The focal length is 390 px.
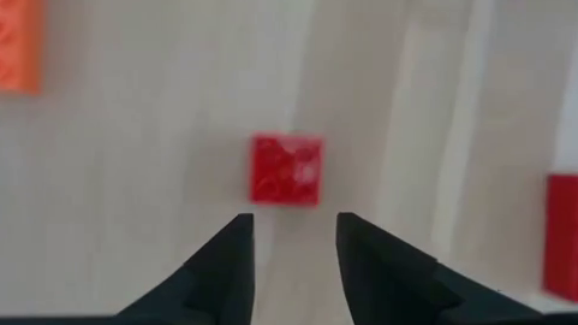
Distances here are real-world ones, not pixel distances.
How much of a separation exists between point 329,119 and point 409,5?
7.2cm

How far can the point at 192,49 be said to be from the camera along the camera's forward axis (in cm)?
18.6

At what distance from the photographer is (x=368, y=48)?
7.94 inches

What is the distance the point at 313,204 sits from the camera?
19.7cm

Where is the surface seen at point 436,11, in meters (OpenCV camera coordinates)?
(0.075, -0.077, 0.208)

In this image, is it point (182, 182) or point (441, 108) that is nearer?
point (182, 182)

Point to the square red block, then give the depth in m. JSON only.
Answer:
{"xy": [286, 171], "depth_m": 0.177}

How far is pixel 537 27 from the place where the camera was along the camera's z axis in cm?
21.8

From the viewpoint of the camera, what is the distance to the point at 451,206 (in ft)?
0.688

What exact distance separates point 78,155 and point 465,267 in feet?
0.670

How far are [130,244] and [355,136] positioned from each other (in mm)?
123

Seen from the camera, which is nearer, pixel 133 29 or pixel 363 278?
pixel 363 278

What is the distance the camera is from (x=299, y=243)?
196 millimetres

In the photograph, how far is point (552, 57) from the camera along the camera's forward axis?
0.219m

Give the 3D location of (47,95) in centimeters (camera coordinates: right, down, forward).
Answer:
(-11.5, -3.2, 17.5)

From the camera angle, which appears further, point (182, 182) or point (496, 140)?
point (496, 140)

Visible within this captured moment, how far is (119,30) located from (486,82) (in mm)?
187

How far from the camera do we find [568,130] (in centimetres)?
22.1
